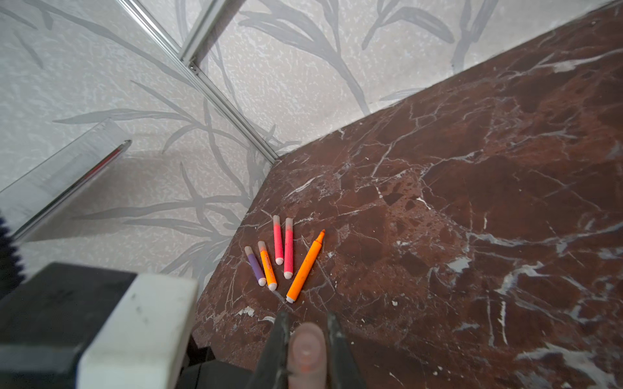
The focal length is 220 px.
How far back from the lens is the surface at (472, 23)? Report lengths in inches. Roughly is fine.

Around 15 in.

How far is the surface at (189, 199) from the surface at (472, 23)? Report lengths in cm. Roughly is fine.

Around 73 cm.

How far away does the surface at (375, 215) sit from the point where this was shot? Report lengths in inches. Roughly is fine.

Around 13 in.

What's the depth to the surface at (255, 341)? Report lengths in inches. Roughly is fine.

Around 14 in.

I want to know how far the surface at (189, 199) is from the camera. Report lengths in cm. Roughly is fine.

Around 63 cm.

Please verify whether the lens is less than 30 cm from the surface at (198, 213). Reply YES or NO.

NO.

